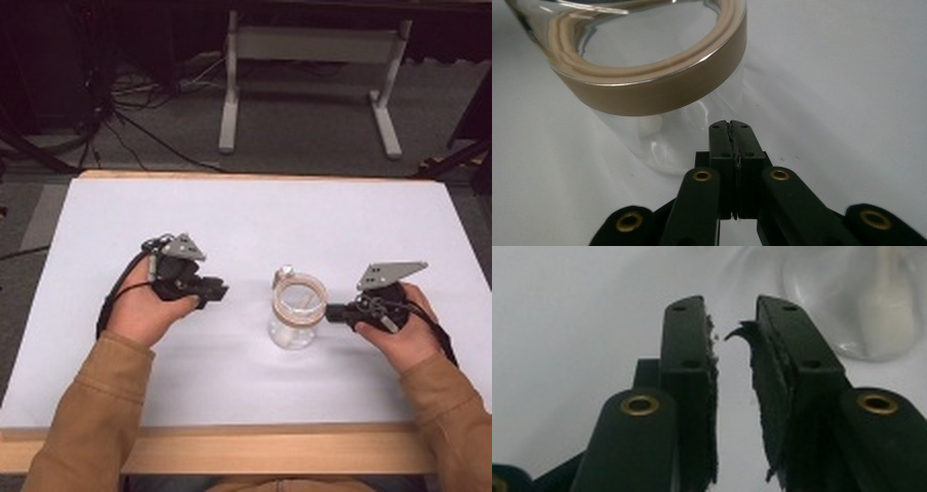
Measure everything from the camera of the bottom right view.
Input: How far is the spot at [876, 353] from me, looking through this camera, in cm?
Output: 21.4 cm
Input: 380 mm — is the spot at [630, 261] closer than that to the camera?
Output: yes
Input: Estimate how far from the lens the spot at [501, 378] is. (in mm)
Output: 181 mm
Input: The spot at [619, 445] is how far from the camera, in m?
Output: 0.067 m
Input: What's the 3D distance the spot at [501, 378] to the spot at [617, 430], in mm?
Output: 132 mm
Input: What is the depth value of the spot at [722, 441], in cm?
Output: 18.7 cm
